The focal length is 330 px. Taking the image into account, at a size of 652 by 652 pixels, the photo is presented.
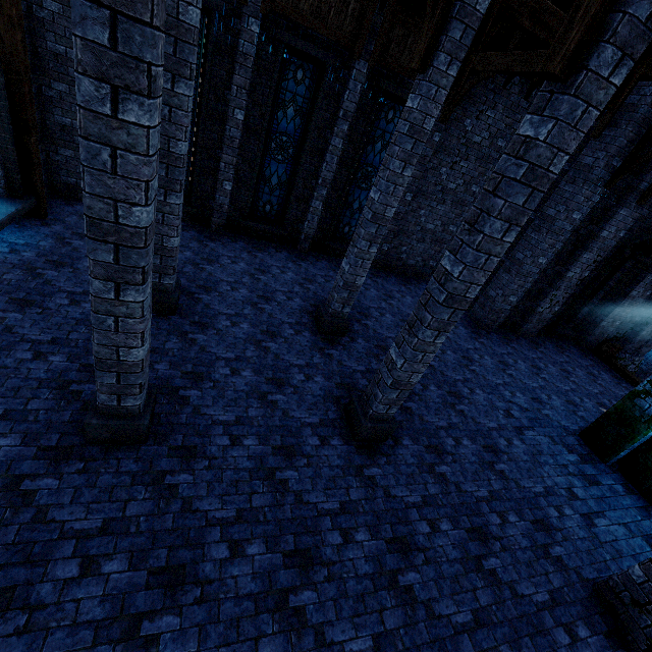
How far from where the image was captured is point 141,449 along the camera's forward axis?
14.8ft

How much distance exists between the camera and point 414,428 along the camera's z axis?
6.64 meters

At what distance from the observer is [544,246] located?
10094 mm

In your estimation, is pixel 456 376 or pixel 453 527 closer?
pixel 453 527

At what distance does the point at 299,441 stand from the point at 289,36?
9.77 m

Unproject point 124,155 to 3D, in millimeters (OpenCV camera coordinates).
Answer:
(-1579, -1339, 2559)

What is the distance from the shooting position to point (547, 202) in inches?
396

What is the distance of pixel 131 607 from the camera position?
3.27 metres

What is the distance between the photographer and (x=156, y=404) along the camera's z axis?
513 centimetres

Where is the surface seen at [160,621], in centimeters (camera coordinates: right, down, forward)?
(-165, 296, 326)

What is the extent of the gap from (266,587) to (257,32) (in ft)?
36.7

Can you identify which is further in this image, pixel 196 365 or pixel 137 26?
pixel 196 365

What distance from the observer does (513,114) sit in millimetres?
10672

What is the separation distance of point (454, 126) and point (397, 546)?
11637mm

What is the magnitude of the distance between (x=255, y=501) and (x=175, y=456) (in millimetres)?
1284

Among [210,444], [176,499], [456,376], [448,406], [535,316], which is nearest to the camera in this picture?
[176,499]

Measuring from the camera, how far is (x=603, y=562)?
5.59 m

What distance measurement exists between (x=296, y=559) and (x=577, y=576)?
4.65m

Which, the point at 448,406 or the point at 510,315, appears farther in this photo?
the point at 510,315

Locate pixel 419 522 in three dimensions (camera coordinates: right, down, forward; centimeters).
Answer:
(144, 303, 504)

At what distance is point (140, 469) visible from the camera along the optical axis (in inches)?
170

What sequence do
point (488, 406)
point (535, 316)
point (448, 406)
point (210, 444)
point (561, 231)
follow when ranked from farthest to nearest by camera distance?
1. point (535, 316)
2. point (561, 231)
3. point (488, 406)
4. point (448, 406)
5. point (210, 444)

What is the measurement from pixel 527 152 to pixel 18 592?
22.0ft
